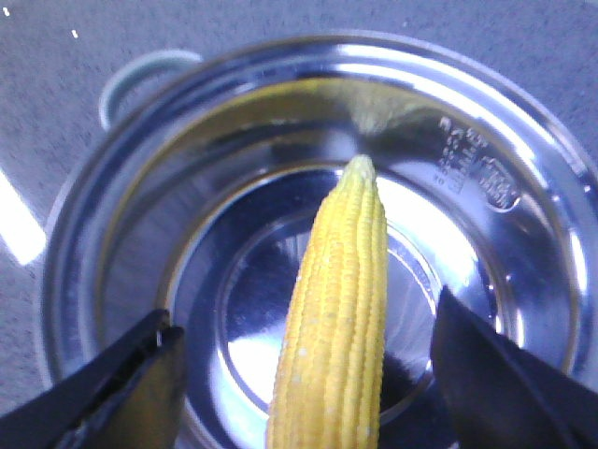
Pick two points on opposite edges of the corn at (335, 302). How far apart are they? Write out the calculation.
Physical size ≈ 4.6 cm
Opposite edges: (291, 300), (385, 306)
Size in the image = √((385 - 291)² + (306 - 300)²) = 94 px
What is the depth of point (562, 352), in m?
0.184
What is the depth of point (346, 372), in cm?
20.3
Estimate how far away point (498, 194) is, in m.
0.232
